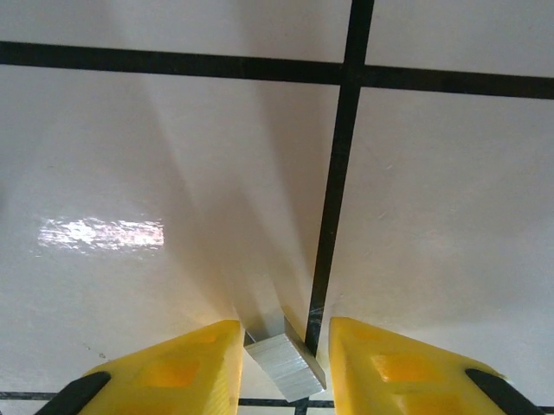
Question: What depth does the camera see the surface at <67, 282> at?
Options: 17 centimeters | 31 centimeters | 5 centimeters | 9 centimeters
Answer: 9 centimeters

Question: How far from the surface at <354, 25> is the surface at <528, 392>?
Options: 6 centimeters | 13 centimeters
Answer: 13 centimeters

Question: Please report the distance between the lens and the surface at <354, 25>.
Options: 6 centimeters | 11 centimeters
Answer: 6 centimeters

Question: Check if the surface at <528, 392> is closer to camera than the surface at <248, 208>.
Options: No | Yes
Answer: No

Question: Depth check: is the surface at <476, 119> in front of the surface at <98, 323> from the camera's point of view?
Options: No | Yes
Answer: Yes

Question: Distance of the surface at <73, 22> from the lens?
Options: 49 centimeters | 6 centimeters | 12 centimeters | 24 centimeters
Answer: 6 centimeters

